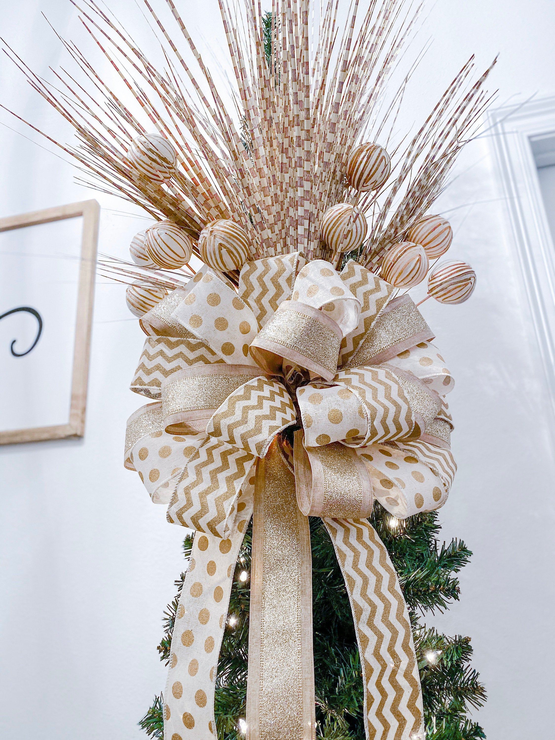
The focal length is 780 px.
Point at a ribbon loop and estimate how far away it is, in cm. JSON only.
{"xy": [200, 394], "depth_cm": 76.4}
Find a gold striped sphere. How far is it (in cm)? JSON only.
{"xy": [224, 245], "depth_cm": 80.8}
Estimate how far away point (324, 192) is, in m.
0.913
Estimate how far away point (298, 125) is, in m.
0.900
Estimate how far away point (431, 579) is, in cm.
85.1
